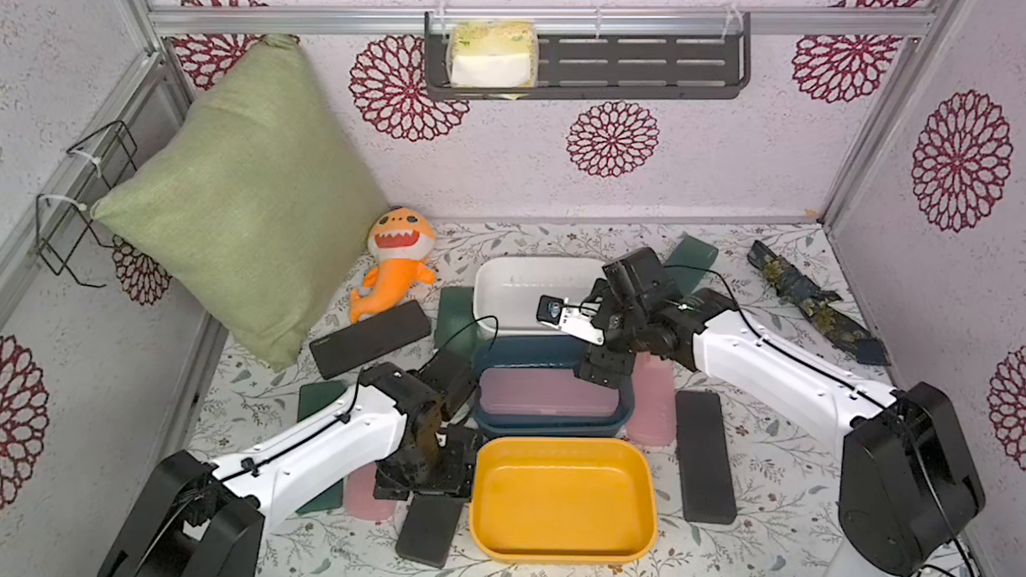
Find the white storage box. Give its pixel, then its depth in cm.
(506, 285), 112.6 cm
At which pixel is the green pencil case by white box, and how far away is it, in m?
(456, 325), 1.064 m
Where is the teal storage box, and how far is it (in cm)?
(518, 375), 102.4 cm
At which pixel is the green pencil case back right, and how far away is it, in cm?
(688, 262), 117.8 cm
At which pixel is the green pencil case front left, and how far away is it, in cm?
(311, 398), 98.2 cm
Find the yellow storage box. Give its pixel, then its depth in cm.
(594, 497), 87.8 cm
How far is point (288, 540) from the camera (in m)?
0.853
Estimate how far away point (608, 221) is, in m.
1.264
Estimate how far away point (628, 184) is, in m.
1.236
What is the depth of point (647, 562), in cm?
83.5
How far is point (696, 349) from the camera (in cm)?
62.9
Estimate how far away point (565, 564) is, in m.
0.825
